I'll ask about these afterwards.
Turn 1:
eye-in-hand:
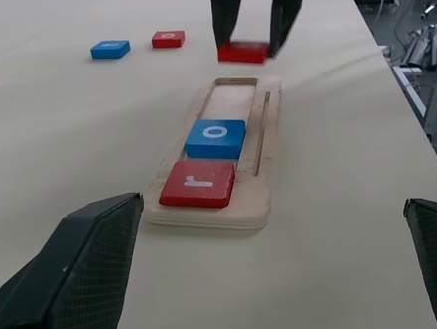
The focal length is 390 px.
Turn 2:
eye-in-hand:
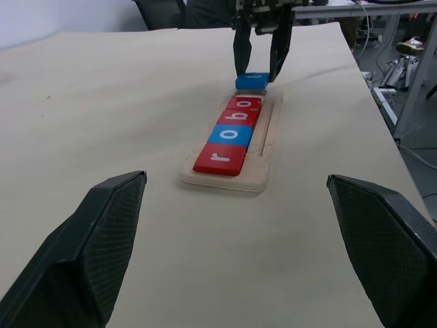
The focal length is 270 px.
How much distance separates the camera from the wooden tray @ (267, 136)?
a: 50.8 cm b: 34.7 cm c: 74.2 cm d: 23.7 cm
d
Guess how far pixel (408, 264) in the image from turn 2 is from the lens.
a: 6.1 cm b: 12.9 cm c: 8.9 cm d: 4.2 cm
a
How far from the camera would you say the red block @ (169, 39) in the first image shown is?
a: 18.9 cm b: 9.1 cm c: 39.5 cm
c
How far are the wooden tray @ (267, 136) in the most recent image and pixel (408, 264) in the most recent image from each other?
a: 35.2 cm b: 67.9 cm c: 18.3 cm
c
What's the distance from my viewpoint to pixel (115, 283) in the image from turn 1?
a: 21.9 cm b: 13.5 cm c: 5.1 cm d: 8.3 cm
d
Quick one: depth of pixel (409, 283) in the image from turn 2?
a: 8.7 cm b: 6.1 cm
b
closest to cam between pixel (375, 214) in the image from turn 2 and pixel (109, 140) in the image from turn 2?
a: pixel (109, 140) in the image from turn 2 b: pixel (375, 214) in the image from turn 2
b
